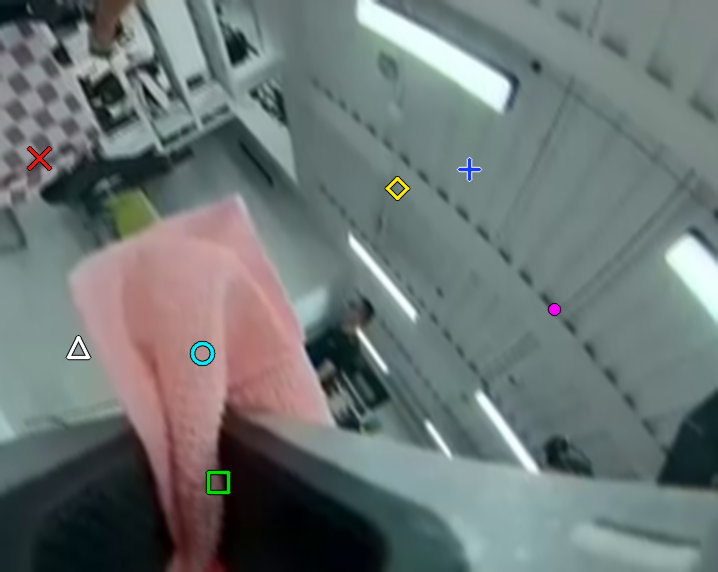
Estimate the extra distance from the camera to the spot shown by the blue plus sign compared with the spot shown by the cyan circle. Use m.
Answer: 3.2 metres
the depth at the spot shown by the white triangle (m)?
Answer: 2.0 metres
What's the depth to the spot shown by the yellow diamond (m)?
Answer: 4.2 metres
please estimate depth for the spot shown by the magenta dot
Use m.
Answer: 3.4 metres
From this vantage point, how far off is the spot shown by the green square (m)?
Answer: 0.1 metres
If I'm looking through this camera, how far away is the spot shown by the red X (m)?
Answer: 1.2 metres
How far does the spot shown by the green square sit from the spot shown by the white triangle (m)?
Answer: 2.4 metres
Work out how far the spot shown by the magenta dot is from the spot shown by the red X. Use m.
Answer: 3.6 metres
